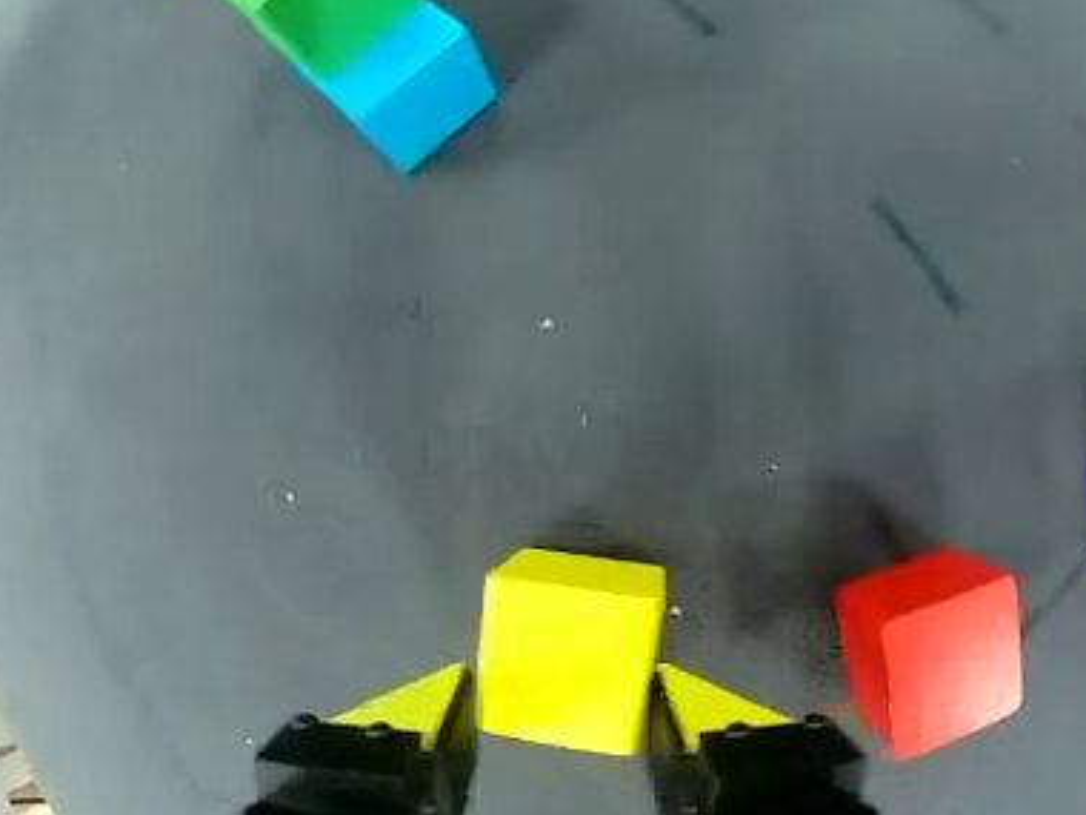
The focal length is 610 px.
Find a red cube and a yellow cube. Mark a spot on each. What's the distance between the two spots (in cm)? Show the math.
Red cube: at (927, 624), depth: about 9.1 cm
Yellow cube: at (573, 624), depth: about 9.6 cm
Difference in the image plane: about 6.3 cm
Depth difference = 9.6 - 9.1 = 0.5 cm
Total distance = sqrt(difference in the image plane^2 + depth difference^2) = sqrt(6.3^2 + 0.5^2) = 6.3 cm
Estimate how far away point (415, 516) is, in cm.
13.3
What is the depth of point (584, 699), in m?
0.096
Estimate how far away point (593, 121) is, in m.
0.126
